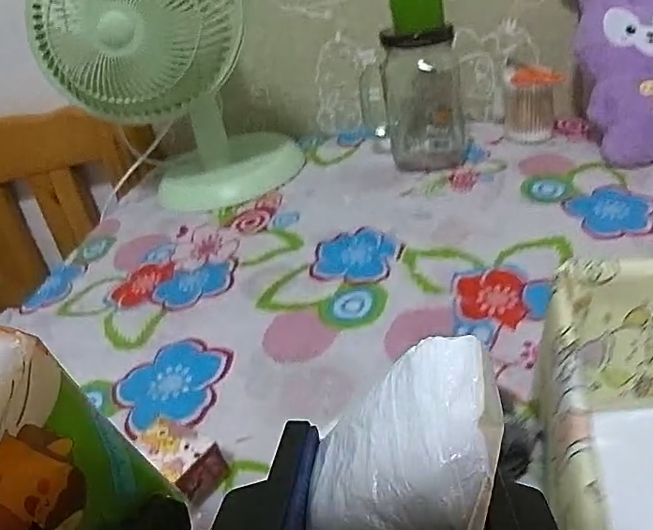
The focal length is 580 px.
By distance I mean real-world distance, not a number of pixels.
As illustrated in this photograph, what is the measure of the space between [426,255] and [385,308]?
69 mm

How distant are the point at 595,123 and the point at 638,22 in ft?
0.393

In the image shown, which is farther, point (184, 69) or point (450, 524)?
point (184, 69)

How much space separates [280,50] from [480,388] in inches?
25.71

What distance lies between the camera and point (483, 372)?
9.2 cm

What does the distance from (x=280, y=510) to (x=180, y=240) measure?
19.11 inches

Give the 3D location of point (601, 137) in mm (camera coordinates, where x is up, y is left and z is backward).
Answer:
(144, -298, -573)

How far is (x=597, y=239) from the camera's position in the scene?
16.26 inches

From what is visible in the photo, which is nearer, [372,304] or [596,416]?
[596,416]

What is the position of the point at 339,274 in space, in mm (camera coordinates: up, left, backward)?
(-7, -10, -442)

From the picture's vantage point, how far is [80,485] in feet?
0.322

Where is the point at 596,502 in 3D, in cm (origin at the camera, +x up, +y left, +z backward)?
(-6.6, -7.4, -13.9)

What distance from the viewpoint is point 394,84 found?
1.740 ft

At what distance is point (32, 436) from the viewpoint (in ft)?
0.300

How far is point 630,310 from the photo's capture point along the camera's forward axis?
0.229 metres

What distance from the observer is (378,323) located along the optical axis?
383mm

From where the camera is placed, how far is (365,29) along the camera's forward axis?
639mm

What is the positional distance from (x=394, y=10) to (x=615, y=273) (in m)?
0.377

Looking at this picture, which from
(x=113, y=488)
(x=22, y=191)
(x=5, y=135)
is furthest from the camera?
(x=22, y=191)

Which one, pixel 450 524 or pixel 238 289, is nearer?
pixel 450 524

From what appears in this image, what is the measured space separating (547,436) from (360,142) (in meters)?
0.501

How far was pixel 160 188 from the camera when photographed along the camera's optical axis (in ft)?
2.093

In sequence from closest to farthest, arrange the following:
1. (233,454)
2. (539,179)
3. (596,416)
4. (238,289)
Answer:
(596,416) < (233,454) < (238,289) < (539,179)
